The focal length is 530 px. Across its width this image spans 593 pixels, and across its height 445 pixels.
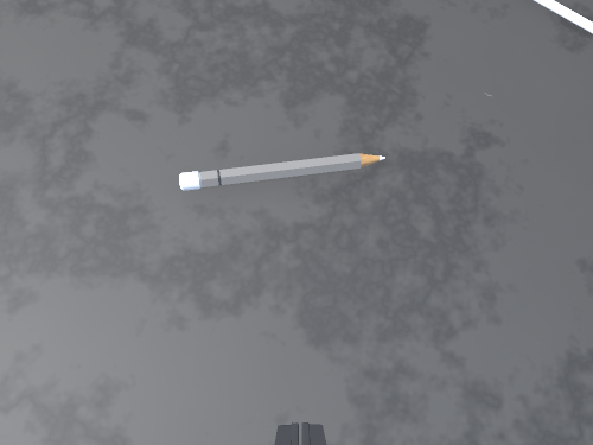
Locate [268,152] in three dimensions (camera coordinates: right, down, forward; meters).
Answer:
(-0.012, -0.031, 0.235)

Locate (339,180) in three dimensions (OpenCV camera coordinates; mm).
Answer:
(19, -18, 232)

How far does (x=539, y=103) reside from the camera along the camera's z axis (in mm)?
255

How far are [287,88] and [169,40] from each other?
0.202ft

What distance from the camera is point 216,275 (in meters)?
0.212

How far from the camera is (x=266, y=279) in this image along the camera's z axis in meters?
0.212

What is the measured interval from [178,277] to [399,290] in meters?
0.088

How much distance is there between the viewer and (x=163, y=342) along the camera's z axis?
20.0cm

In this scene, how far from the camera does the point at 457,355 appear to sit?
20.5cm

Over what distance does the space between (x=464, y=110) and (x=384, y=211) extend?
67 mm

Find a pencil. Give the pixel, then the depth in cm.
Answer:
[274,171], 22.4 cm

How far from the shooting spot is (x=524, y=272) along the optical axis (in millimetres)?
221

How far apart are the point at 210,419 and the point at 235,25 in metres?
0.181

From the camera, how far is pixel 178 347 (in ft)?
0.656

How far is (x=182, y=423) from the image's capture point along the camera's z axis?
0.622 feet
